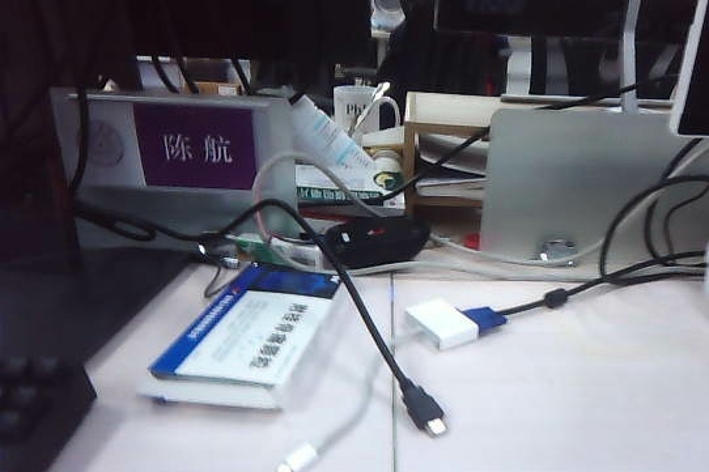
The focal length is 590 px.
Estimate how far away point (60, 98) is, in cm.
53.2
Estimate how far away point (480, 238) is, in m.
0.64
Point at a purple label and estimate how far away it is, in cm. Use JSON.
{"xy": [192, 147], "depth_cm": 57.4}
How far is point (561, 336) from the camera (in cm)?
51.5
